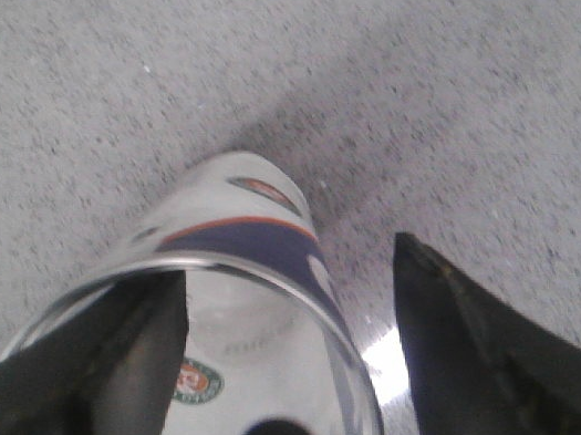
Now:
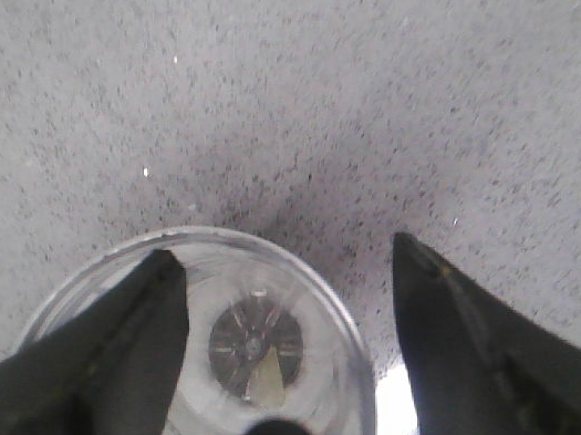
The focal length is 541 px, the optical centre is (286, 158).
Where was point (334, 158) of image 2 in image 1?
[331, 52]
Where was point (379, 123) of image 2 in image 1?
[375, 16]
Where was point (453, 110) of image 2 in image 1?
[449, 2]
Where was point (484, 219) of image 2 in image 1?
[478, 107]
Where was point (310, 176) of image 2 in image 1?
[307, 69]
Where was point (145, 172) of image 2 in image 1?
[146, 67]
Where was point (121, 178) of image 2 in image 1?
[122, 74]
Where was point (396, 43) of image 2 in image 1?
out of view
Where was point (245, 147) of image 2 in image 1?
[243, 43]
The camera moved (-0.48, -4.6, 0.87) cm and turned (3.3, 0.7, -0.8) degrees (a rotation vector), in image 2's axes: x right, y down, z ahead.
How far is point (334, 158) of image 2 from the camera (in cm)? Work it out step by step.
Match in image 1: (331, 52)
Lens distortion: small
With the camera's turn undone = (331, 52) rotated by (-3.3, -0.7, 0.8) degrees = (325, 85)
Shift in y = 85 - 158 = -73 px
Pixels from centre = 85 - 158 = -73 px
Depth = (focal length * move down - pixels from centre * move ahead) / shift = (541 * (-4.6) - (-73) * 0.87) / (-73) = (-2488.6 - (-63.51)) / (-73) = -2425.09 / (-73) = 33.2 cm
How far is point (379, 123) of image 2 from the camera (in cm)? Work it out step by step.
Match in image 1: (375, 16)
Lens distortion: small
With the camera's turn undone = (375, 16) rotated by (-3.3, -0.7, 0.8) degrees = (369, 50)
Shift in y = 50 - 123 = -73 px
Pixels from centre = 50 - 158 = -108 px
Depth = (focal length * move down - pixels from centre * move ahead) / shift = (541 * (-4.6) - (-108) * 0.87) / (-73) = (-2488.6 - (-93.96)) / (-73) = -2394.64 / (-73) = 32.8 cm
